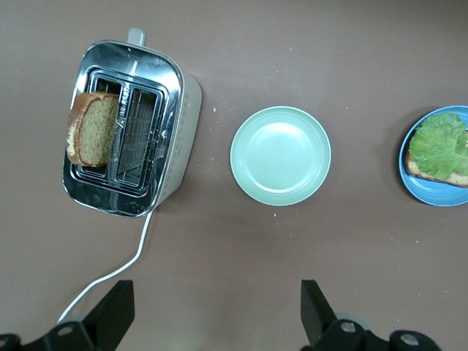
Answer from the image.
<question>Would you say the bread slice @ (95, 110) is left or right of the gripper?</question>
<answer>left</answer>
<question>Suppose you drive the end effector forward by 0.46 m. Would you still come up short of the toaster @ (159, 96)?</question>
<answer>nope</answer>
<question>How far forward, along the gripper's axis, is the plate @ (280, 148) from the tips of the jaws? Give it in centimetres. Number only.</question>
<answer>42.1</answer>
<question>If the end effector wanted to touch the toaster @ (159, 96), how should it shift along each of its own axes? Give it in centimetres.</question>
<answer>left: 9.7; up: 15.5; forward: 24.4</answer>
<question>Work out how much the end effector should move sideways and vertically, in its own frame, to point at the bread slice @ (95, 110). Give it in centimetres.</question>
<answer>left: 17.9; up: 13.5</answer>
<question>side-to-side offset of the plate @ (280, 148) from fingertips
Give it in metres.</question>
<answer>right: 0.099</answer>
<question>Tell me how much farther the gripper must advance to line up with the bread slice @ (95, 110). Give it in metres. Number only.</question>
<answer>0.225</answer>
